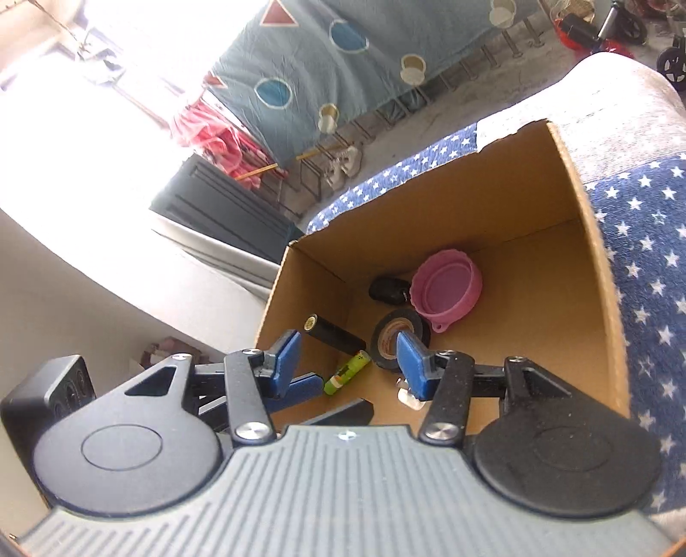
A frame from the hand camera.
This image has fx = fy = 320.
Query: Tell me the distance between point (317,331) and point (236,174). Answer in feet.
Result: 6.5
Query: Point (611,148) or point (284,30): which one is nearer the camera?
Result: point (611,148)
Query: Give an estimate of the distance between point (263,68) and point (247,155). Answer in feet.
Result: 2.3
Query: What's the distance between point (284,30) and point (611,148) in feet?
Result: 5.5
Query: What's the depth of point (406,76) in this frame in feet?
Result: 4.9
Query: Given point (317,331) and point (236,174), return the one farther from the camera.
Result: point (236,174)
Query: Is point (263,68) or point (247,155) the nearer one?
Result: point (263,68)
